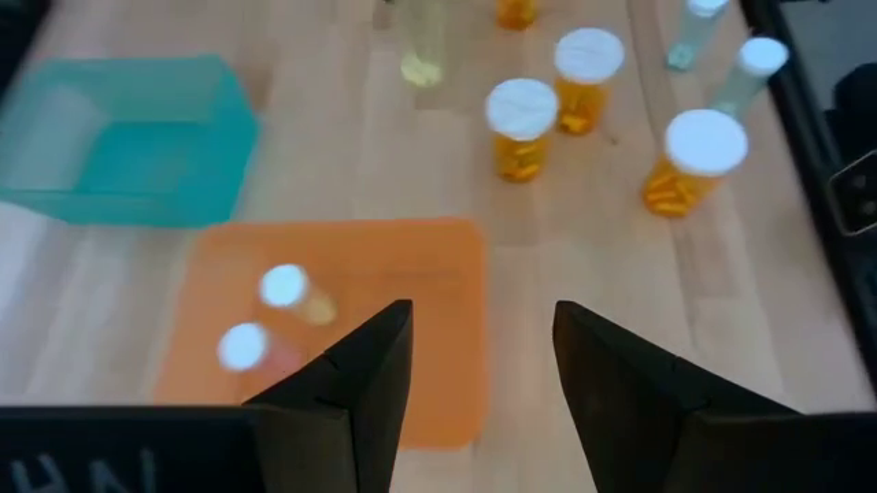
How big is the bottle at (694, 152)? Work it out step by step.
Physical size ≈ 7.6 cm
Opposite edges: (644, 202), (731, 118)
Apparent size = √((731 - 644)² + (202 - 118)²) = 121 px
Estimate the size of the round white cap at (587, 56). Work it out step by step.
Physical size ≈ 4.5 cm
Opposite edges: (555, 56), (624, 56)
Apparent size = 624 - 555 = 69 px
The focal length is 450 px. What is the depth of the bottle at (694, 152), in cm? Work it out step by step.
Depth = focal length · physical size / apparent size = 450 · 7.6 / 121 = 28.3 cm
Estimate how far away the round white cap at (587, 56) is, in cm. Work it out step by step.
Depth = focal length · physical size / apparent size = 450 · 4.5 / 69 = 29.3 cm
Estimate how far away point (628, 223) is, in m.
0.322
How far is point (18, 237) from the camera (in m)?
0.388
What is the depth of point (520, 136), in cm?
28.8
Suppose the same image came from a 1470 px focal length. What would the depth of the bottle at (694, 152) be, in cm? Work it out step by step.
Depth = focal length · physical size / apparent size = 1470 · 7.6 / 121 = 92.3 cm
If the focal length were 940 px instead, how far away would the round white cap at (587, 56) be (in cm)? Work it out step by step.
Depth = focal length · physical size / apparent size = 940 · 4.5 / 69 = 61.3 cm
